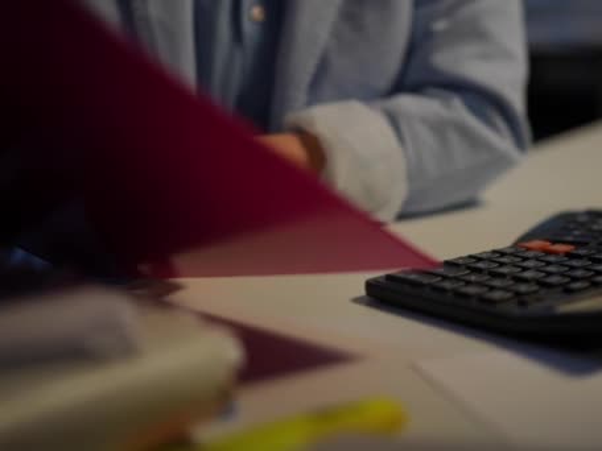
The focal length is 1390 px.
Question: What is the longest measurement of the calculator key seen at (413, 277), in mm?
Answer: 26mm

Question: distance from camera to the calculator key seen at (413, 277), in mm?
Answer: 671mm

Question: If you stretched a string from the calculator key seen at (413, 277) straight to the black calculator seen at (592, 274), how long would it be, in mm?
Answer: 86mm

